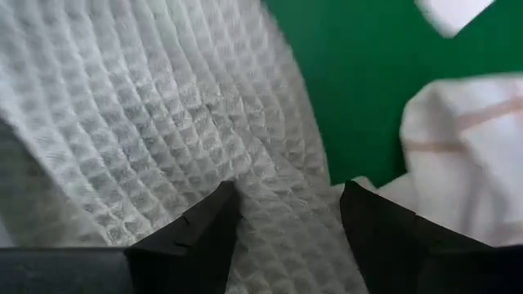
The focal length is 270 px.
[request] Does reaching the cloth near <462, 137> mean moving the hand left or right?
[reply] right
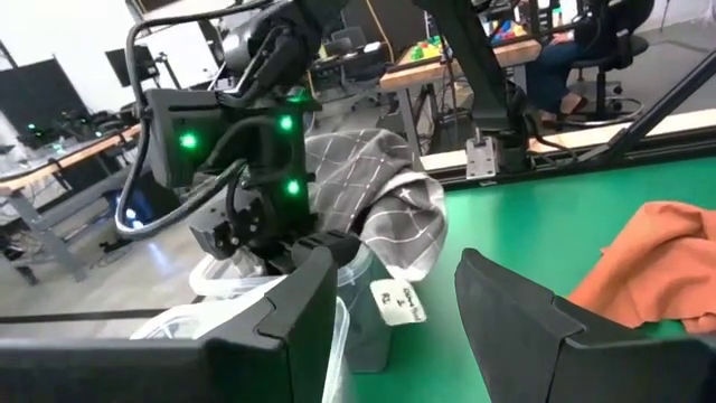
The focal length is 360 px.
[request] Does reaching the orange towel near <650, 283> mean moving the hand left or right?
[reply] right
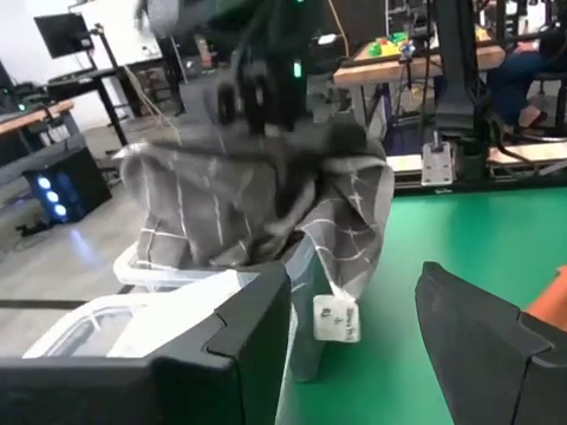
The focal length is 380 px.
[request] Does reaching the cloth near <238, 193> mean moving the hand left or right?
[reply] left
